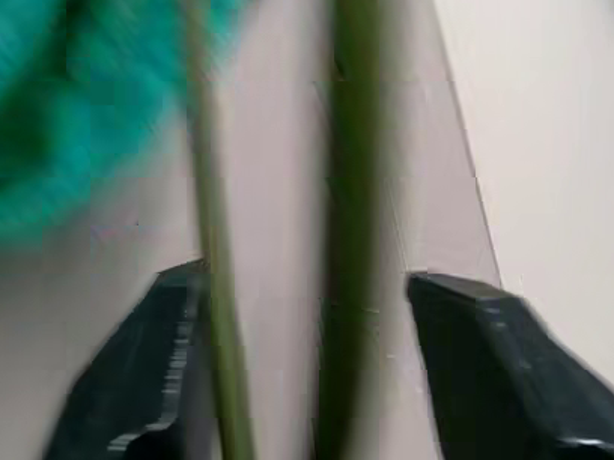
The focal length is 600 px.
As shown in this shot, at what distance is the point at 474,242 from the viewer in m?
0.31

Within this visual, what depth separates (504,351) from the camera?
71mm

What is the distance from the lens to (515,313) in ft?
0.25

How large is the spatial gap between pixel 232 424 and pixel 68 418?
2.2 centimetres

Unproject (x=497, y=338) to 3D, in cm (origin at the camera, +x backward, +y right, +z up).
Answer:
(-7.2, 2.3, -1.3)

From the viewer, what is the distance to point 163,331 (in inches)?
2.82

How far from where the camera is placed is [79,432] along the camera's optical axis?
0.196ft

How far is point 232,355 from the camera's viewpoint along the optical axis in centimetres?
8.0

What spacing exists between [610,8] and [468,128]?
22.6 cm

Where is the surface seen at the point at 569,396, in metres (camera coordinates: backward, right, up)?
(-0.066, 0.029, -0.019)

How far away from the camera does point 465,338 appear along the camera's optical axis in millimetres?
78

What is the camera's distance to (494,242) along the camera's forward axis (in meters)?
0.32

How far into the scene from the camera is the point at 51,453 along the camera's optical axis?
0.06 m

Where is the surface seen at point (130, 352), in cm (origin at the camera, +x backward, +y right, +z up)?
(-6.9, -2.1, -1.5)
